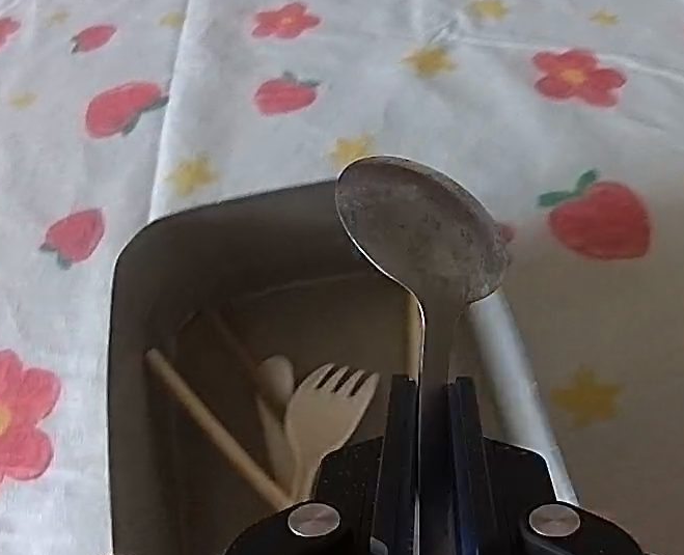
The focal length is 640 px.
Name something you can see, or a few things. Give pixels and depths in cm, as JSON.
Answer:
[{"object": "grey metal box", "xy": [144, 279], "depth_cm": 21.9}, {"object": "metal spoon", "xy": [419, 238], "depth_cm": 14.6}]

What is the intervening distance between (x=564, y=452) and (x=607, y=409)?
2.5cm

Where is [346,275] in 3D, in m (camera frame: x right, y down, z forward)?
(0.002, -0.001, 0.257)

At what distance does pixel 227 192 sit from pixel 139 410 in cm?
13.0

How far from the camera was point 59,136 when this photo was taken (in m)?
0.343

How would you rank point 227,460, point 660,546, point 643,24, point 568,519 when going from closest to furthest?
point 568,519
point 660,546
point 227,460
point 643,24

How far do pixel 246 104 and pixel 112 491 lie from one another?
0.235 meters

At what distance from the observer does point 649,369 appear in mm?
222

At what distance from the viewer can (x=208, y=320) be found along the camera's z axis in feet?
0.831

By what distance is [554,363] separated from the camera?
230 millimetres

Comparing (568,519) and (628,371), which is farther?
(628,371)

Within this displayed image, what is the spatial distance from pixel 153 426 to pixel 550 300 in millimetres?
159

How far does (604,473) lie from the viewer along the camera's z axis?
20.2 cm

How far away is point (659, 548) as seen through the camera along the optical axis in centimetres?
18.2

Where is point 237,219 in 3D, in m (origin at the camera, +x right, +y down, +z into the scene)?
(-0.038, -0.020, 0.225)

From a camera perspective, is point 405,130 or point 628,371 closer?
point 628,371

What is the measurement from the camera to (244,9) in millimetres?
402

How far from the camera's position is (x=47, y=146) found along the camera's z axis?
339mm
